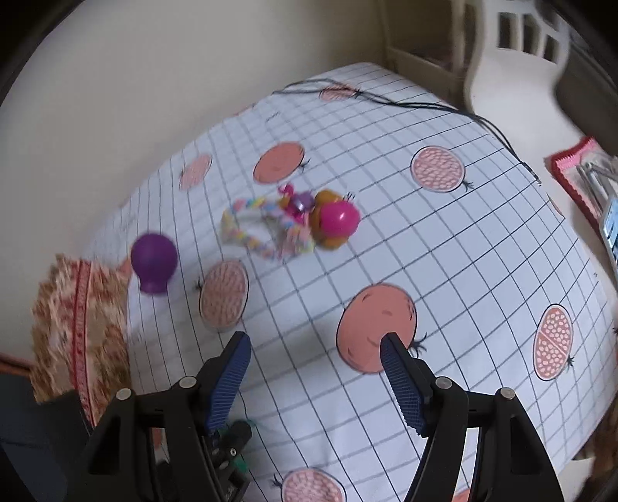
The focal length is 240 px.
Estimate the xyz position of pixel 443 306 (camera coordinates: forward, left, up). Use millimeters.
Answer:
(168, -106, -31)

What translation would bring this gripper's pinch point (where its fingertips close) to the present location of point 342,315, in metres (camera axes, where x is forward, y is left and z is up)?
(0.055, -0.024, -0.001)

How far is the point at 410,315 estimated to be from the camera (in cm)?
17.2

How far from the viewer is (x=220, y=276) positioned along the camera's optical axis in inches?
8.85

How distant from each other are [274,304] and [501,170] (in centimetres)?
29.0

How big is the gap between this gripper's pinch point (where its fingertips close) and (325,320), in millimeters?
58

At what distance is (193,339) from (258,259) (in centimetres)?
10.4

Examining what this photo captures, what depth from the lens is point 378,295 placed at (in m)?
0.183

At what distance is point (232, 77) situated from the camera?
345 millimetres

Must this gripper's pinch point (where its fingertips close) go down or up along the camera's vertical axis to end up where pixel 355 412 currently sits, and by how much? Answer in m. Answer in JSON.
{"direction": "down", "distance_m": 0.074}

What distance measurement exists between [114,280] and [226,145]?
10.10 inches

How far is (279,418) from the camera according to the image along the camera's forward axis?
16.5 cm

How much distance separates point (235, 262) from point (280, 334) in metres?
0.085

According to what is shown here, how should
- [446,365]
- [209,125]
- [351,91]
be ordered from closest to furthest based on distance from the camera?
[446,365] < [351,91] < [209,125]

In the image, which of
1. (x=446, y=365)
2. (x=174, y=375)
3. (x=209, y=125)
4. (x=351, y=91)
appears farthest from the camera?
(x=209, y=125)

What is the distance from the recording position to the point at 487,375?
139 mm

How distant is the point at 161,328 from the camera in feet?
0.735

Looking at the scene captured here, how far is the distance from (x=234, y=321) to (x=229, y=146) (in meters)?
0.244

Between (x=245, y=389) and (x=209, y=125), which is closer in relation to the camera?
(x=245, y=389)

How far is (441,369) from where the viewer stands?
0.152 metres

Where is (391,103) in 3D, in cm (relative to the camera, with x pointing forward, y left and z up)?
(25.6, -11.0, 22.4)

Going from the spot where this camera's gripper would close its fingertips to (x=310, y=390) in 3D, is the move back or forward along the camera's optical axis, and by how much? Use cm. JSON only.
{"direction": "forward", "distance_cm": 3.9}

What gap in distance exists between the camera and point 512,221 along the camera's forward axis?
173 millimetres

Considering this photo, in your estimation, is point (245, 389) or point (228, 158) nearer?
point (245, 389)

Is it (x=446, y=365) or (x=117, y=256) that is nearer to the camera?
(x=446, y=365)

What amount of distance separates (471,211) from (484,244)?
3.5 cm

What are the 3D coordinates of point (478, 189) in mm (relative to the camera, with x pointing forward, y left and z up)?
(192, -173, 81)
